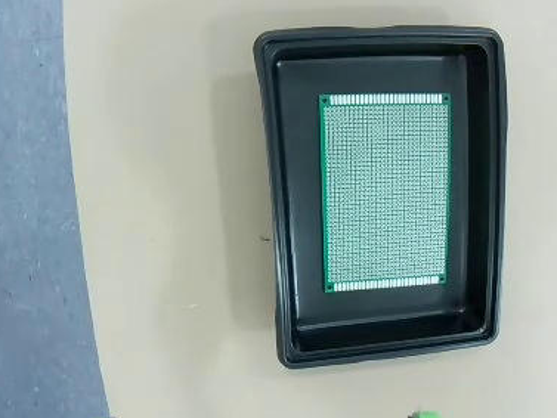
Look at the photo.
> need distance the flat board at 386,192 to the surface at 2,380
That's roughly 135.1 cm.
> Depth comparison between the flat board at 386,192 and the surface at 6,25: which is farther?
The surface at 6,25 lies farther out.
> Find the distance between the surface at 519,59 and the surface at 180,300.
Best guess: 26.3 cm.
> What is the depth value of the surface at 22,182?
116.3 cm or so.
